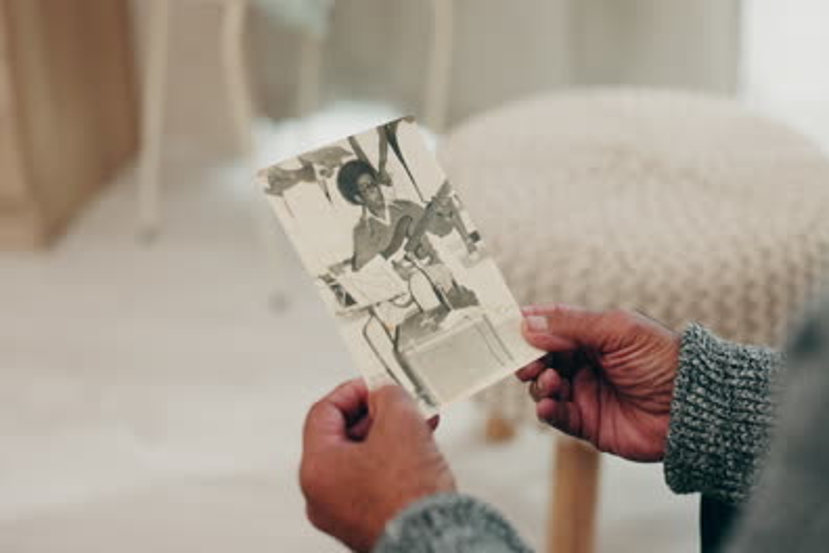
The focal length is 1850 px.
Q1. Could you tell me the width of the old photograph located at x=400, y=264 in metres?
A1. 0.099

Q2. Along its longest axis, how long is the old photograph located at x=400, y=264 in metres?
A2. 0.173

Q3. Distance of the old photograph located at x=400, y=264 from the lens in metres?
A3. 1.125

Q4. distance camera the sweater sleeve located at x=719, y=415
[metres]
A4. 1.098

